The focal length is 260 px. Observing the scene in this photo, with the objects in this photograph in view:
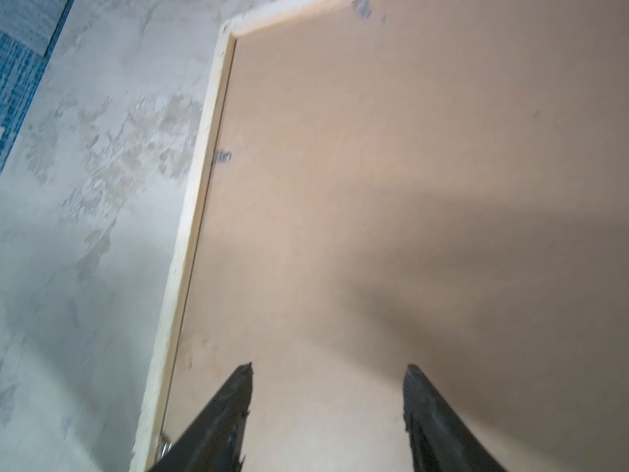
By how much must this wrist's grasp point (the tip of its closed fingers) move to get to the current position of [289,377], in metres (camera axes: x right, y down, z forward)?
(-0.019, 0.033, 0.073)

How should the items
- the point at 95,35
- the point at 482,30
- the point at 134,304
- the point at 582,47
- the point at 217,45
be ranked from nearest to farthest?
the point at 582,47 → the point at 482,30 → the point at 134,304 → the point at 217,45 → the point at 95,35

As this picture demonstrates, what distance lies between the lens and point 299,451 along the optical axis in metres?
0.16

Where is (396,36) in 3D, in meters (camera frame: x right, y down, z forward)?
(0.058, -0.132, 0.183)

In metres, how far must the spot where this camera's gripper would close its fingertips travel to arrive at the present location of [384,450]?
0.08

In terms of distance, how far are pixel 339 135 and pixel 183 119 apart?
17.4 centimetres

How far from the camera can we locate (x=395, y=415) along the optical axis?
139 millimetres

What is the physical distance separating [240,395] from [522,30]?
0.22m

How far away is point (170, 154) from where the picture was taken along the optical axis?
268mm

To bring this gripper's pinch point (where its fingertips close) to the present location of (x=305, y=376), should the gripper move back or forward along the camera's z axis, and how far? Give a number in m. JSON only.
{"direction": "forward", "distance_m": 0.069}

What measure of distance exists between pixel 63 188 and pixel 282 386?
0.37 metres

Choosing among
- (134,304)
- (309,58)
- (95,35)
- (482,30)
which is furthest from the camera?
(95,35)

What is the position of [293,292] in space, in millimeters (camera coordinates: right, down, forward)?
(-13, 35, 179)

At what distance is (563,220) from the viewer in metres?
0.12

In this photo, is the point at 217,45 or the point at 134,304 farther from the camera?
the point at 217,45

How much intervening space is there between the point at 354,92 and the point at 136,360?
267 millimetres

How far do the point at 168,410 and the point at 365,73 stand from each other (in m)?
0.27

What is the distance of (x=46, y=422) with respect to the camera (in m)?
0.27

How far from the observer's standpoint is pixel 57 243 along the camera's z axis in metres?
0.33

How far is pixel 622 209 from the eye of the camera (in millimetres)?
115

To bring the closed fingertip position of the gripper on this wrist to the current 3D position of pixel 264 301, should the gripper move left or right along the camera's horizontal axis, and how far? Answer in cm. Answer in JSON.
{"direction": "left", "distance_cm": 3.8}

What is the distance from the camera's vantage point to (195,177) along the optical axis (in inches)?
9.63

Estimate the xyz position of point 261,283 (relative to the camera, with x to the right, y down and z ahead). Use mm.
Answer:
(-37, 31, 191)

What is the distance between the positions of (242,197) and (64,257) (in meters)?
0.25

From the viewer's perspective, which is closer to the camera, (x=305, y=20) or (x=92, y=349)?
(x=305, y=20)

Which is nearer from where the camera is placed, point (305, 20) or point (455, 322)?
point (455, 322)

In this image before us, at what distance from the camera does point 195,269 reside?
22.1 cm
